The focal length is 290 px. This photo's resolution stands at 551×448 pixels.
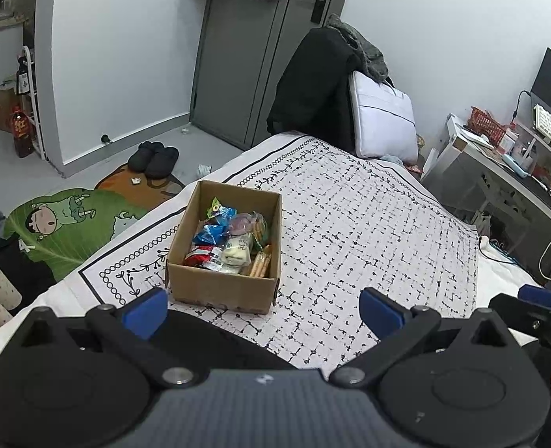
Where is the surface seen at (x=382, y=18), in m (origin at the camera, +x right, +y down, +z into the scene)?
(0.469, -0.871, 0.964)

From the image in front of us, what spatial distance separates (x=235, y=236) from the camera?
493mm

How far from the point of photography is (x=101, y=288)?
38.9 cm

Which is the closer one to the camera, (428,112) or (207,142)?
(428,112)

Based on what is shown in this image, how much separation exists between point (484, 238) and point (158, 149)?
143.8 centimetres

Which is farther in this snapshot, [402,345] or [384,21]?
[384,21]

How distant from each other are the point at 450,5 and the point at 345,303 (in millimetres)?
1215

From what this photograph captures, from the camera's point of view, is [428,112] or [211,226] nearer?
[211,226]

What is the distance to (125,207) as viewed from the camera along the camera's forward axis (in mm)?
1115

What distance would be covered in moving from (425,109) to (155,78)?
134.8 centimetres

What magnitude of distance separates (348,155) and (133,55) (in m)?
1.127

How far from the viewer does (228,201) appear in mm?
534

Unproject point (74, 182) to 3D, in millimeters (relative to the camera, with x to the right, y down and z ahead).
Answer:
(-943, -192, 1138)

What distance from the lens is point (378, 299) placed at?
0.119 metres

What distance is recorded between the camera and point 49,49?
2.451ft

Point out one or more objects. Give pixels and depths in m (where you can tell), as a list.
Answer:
- open cardboard box (224, 292): 0.394 m
- white cushion (381, 122): 0.876 m
- desk (521, 184)
- green cartoon mat (66, 225): 0.958 m

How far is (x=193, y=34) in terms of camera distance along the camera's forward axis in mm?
1367

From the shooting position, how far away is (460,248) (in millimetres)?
675
